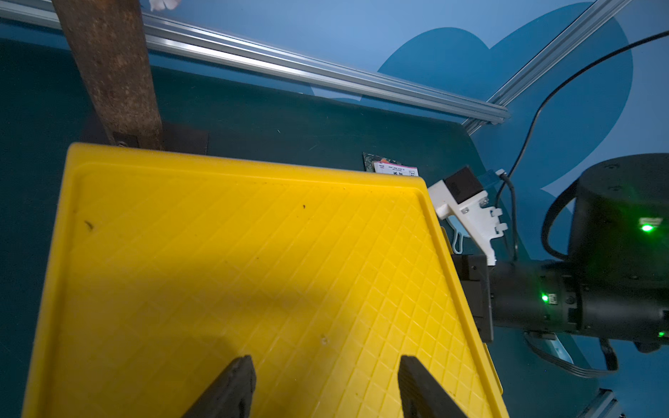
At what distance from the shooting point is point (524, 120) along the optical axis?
65.4 centimetres

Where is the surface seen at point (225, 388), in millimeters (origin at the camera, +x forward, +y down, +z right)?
(71, 51, -33)

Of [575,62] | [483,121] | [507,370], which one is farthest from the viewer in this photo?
[483,121]

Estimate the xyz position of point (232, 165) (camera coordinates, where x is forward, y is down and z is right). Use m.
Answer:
(0.124, -0.021, -0.053)

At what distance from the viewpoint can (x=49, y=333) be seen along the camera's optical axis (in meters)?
0.074

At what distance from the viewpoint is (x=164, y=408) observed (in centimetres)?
7.9

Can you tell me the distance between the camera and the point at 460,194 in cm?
22.3

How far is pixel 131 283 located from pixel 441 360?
0.495ft

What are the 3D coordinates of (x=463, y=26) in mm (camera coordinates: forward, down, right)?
(482, -334, 253)

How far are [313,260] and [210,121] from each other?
0.330 m

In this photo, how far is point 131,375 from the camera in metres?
0.079

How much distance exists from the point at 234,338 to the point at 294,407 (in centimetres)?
3.5

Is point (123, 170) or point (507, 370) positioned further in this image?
point (507, 370)

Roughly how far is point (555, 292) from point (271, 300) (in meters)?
0.225

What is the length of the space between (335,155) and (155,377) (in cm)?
39.2

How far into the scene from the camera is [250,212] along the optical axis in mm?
121

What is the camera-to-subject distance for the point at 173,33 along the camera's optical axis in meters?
0.339

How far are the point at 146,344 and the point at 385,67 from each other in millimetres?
567

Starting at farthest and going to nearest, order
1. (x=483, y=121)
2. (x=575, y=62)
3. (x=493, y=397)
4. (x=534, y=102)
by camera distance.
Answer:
(x=483, y=121) > (x=534, y=102) > (x=575, y=62) > (x=493, y=397)

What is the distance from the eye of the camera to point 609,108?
0.522 meters

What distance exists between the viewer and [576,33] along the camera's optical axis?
553 mm

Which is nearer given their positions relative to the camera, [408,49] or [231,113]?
[231,113]
